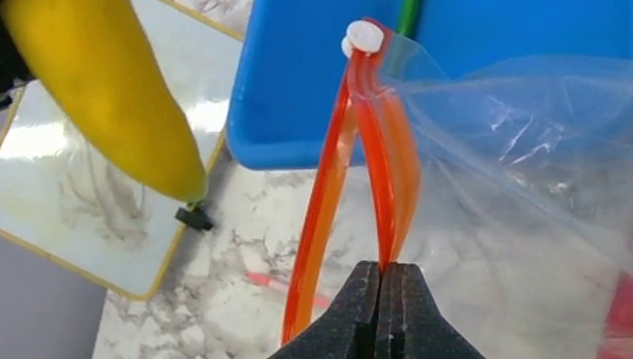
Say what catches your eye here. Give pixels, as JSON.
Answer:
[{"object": "orange-red zipper", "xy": [382, 172]}]

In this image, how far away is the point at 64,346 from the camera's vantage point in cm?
82.7

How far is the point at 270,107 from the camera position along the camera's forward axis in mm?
472

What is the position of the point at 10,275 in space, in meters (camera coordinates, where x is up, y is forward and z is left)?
(-0.114, 0.795, 0.354)

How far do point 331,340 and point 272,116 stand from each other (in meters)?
0.384

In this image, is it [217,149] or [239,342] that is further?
[217,149]

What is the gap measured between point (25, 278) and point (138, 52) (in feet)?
2.246

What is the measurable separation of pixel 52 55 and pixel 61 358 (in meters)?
0.722

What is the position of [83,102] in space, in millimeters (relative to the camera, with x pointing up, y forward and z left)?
(23, 203, 69)

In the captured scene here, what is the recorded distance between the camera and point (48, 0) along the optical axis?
18.6 centimetres

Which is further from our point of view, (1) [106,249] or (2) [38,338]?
(2) [38,338]

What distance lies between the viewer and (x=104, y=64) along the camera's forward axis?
19.7cm

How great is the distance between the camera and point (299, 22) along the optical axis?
491 mm

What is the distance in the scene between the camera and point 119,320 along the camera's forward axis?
78.0 centimetres

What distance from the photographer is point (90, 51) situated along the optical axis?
194 mm

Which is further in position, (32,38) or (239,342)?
(239,342)

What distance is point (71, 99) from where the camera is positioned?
0.203 m

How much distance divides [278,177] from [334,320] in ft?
1.691
